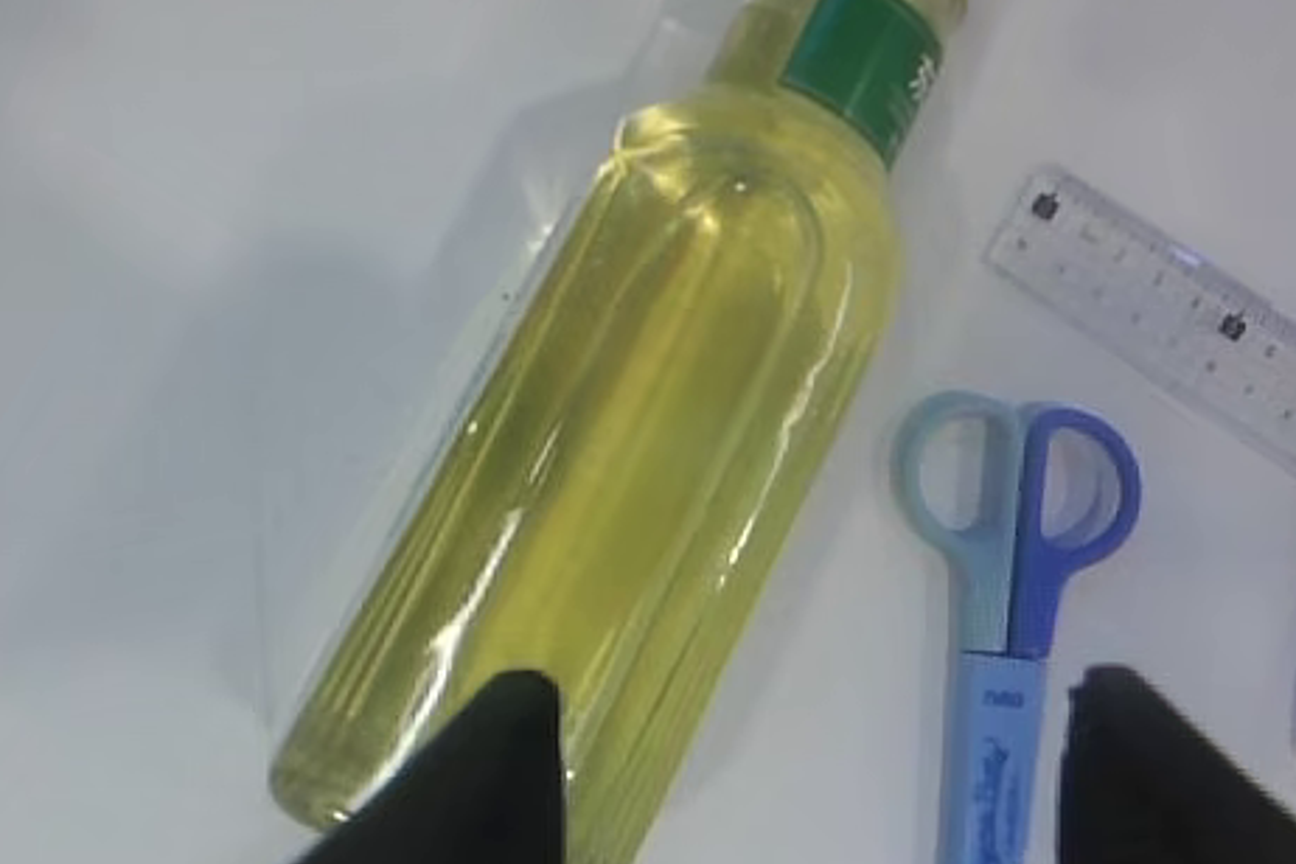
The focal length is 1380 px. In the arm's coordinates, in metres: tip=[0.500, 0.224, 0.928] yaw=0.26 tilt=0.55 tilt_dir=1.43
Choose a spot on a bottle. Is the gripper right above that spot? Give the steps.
Bottle: pixel (604, 509)
Where the gripper would land: (650, 683)
Error right in the image: about -0.009 m
Error up in the image: about 0.027 m
Image right, in the arm's axes = (cos(yaw), sin(yaw)) = (cos(0.26), sin(0.26)) = (0.966, 0.257)
Image up, in the arm's axes = (-sin(yaw), cos(yaw)) = (-0.257, 0.966)
Move = error right * image right + error up * image up = -0.009 * (0.966, 0.257) + 0.027 * (-0.257, 0.966) = (-0.016, 0.024) m
Target = tip + move = (0.500, 0.224) + (-0.016, 0.024) = (0.484, 0.248) m
Distance to move = sqrt((-0.016)^2 + 0.024^2) = 0.029 m
Lined up (within 0.02 m)? 0.029 >= 0.02, so no
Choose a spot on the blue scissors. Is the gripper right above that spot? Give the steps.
Blue scissors: pixel (1008, 570)
Where the gripper would land: (650, 683)
Error right in the image: about 0.082 m
Error up in the image: about 0.020 m
Image right, in the arm's axes = (cos(yaw), sin(yaw)) = (cos(0.26), sin(0.26)) = (0.966, 0.257)
Image up, in the arm's axes = (-sin(yaw), cos(yaw)) = (-0.257, 0.966)
Move = error right * image right + error up * image up = 0.082 * (0.966, 0.257) + 0.020 * (-0.257, 0.966) = (0.074, 0.040) m
Target = tip + move = (0.500, 0.224) + (0.074, 0.040) = (0.574, 0.264) m
Distance to move = sqrt(0.074^2 + 0.040^2) = 0.084 m
Lined up (within 0.02 m)? 0.084 >= 0.02, so no
